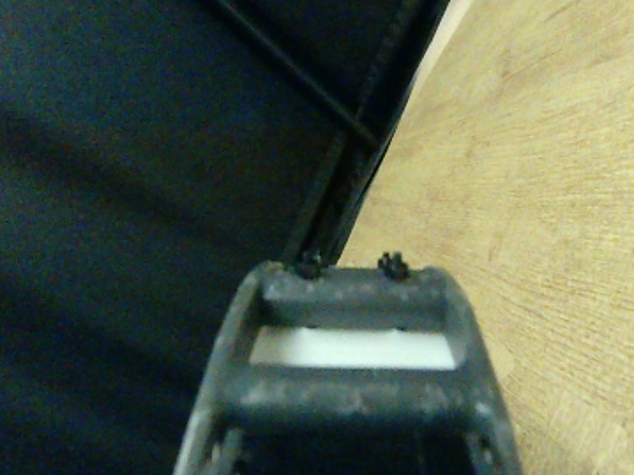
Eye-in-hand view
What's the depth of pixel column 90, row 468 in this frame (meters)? 0.549
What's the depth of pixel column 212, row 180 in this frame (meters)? 0.570
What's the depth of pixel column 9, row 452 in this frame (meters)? 0.532
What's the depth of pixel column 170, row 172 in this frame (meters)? 0.561
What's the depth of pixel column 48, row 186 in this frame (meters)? 0.535
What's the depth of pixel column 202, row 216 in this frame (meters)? 0.567
